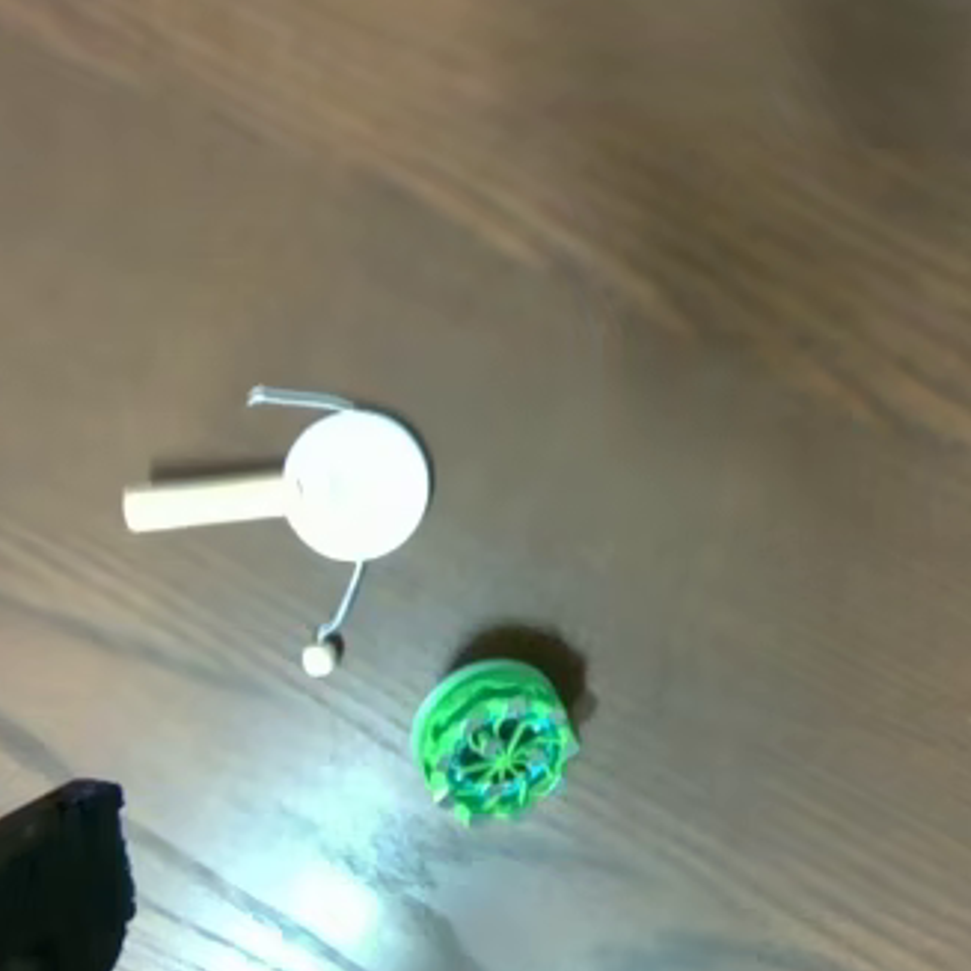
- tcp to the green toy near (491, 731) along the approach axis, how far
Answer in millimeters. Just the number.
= 172
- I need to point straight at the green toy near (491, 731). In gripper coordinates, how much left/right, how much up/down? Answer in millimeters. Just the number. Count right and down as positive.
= -27, 131
